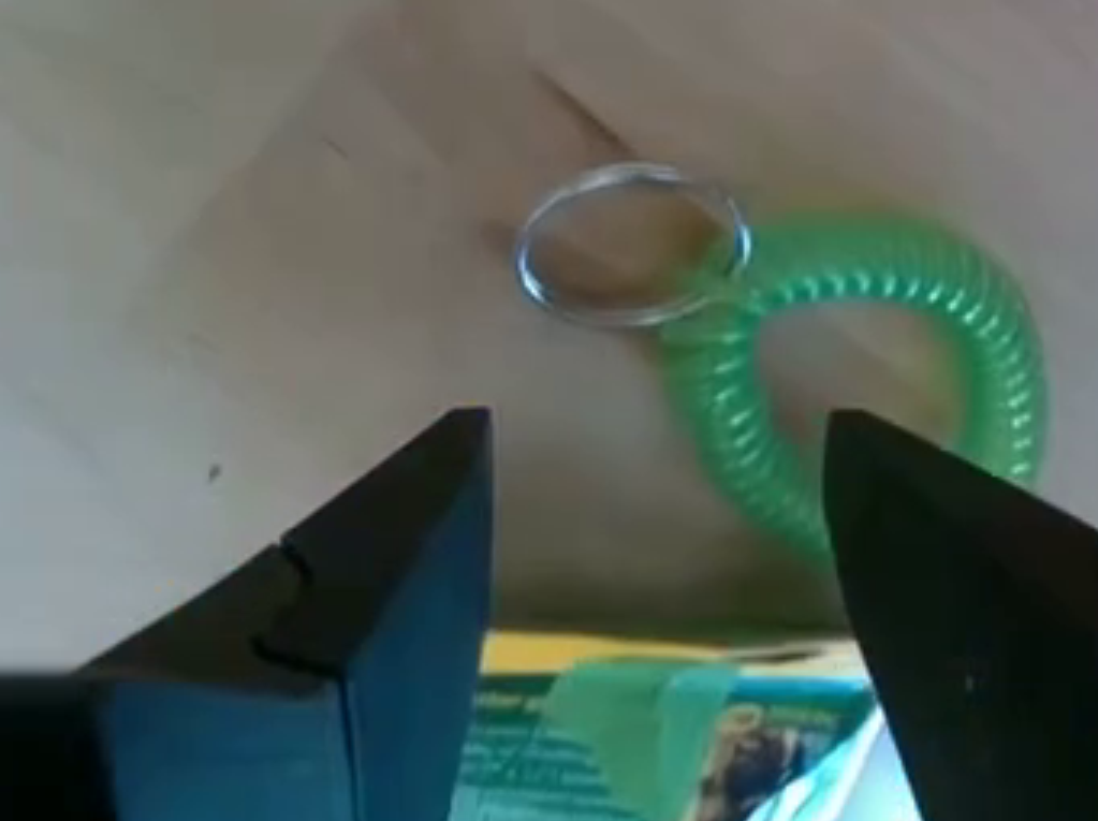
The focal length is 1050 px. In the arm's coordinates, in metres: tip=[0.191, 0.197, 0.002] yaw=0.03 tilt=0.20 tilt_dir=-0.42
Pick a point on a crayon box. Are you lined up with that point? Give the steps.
Crayon box: pixel (661, 742)
Spot straight below the gripper: (638, 375)
Gap right in the picture ~ 0.001 m
Gap up in the picture ~ -0.046 m
Picture right, in the arm's axes = (cos(yaw), sin(yaw)) = (cos(0.03), sin(0.03)) = (1.000, 0.030)
Picture up, in the arm's axes = (-sin(yaw), cos(yaw)) = (-0.030, 1.000)
Move = gap right * picture right + gap up * picture up = 0.001 * (1.000, 0.030) + (-0.046) * (-0.030, 1.000) = (0.002, -0.046) m
Target = tip + move = (0.191, 0.197) + (0.002, -0.046) = (0.193, 0.151) m
Length of the move = sqrt(0.002**2 + (-0.046)**2) = 0.046 m
Lined up (within 0.02 m)? 0.046 >= 0.02, so no
